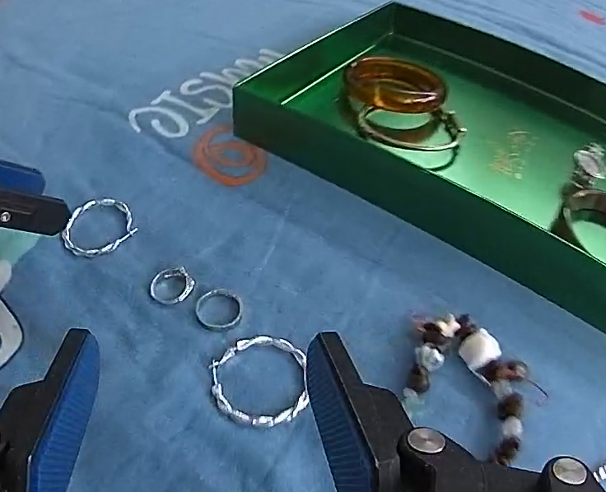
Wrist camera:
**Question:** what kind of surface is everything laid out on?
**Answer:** It's all on a blue cloth with some printed lettering and designs.

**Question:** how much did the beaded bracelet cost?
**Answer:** Can't tell from the photo.

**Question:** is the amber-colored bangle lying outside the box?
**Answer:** No, it's inside the box.

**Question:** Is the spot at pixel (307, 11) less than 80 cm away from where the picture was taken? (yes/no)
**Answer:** Yes

